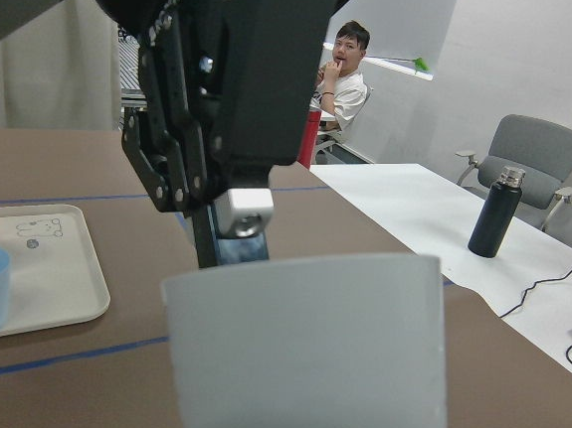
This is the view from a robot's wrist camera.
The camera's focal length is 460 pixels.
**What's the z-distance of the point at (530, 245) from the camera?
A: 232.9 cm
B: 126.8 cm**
B

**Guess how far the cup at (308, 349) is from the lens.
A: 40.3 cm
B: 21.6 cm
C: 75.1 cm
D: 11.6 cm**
D

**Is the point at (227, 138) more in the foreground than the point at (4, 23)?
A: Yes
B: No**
A

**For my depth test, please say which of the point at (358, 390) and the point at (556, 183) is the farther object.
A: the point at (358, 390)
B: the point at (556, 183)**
B

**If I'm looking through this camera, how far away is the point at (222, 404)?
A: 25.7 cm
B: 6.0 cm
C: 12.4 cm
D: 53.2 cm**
C

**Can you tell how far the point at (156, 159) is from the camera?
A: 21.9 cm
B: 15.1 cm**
A

